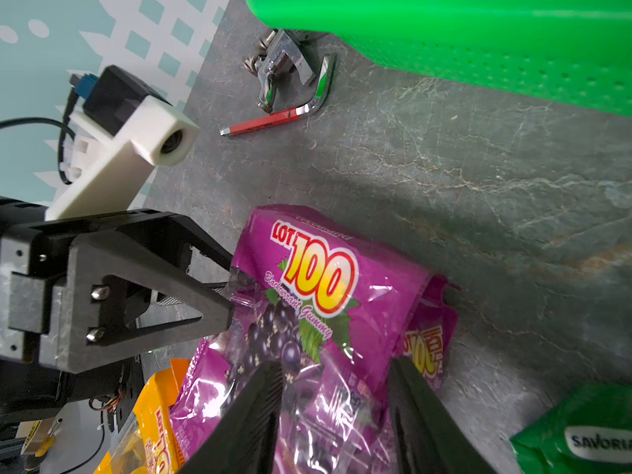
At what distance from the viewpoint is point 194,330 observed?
16.0 cm

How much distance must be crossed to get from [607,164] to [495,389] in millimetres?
106

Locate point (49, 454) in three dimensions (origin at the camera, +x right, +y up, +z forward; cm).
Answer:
(-60.5, -46.2, 66.4)

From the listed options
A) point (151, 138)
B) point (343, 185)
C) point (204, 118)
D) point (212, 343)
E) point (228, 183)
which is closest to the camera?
point (151, 138)

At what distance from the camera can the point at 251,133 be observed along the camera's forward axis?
32.2 cm

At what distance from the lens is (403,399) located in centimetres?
8.1

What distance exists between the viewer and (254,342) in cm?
16.0

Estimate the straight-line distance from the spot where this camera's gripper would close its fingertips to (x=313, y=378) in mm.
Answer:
28

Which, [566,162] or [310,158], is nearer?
[566,162]

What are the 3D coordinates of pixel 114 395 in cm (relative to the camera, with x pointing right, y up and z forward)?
(-28.5, -21.1, 40.6)

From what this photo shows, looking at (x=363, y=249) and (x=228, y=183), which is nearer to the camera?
(x=363, y=249)

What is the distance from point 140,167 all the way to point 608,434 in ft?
0.84

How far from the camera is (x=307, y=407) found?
0.12m

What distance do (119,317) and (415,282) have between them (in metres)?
0.16

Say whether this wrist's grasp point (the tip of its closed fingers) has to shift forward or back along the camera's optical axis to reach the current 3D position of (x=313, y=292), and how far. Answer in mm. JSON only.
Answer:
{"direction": "forward", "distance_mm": 38}

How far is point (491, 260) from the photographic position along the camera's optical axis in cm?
13.0

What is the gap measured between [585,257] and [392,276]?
8.5 centimetres

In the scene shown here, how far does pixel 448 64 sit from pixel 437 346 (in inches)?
5.55

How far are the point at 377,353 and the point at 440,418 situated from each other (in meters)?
0.04

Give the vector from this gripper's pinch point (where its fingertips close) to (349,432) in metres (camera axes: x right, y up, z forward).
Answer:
(0.006, -0.022, 0.007)

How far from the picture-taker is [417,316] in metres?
0.11

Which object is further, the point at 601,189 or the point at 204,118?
the point at 204,118

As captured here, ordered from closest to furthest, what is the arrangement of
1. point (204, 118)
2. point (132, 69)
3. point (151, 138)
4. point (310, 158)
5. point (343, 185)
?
1. point (151, 138)
2. point (343, 185)
3. point (310, 158)
4. point (204, 118)
5. point (132, 69)

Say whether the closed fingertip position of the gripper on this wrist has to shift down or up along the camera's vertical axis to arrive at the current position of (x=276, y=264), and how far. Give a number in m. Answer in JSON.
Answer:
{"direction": "up", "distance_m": 0.033}

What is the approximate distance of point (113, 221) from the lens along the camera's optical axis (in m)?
0.17

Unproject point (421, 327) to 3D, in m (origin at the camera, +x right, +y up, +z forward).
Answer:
(0.047, -0.037, 0.115)

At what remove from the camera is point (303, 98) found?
0.27 metres
